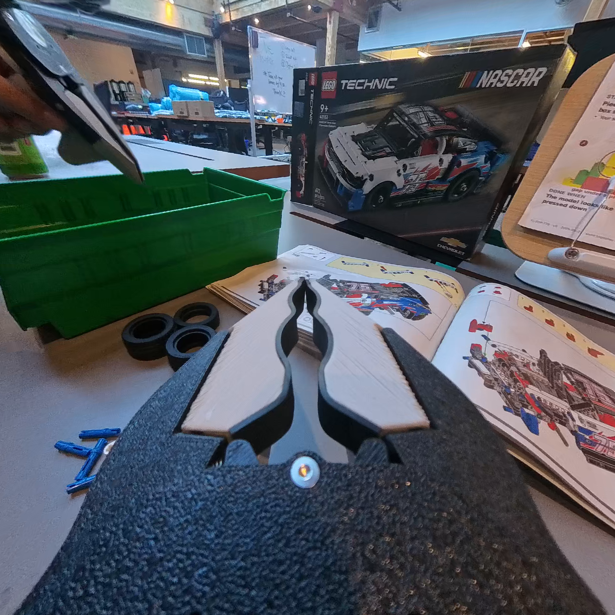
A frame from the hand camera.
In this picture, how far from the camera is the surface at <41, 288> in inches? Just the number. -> 8.2
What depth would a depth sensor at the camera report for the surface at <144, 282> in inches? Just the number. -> 10.6
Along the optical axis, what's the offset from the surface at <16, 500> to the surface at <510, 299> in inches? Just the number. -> 4.8
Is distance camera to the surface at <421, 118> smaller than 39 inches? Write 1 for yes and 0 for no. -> 1
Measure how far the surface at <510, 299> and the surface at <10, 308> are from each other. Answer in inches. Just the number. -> 17.7
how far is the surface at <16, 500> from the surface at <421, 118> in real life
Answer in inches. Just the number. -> 23.5
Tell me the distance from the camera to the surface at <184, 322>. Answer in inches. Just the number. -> 10.0
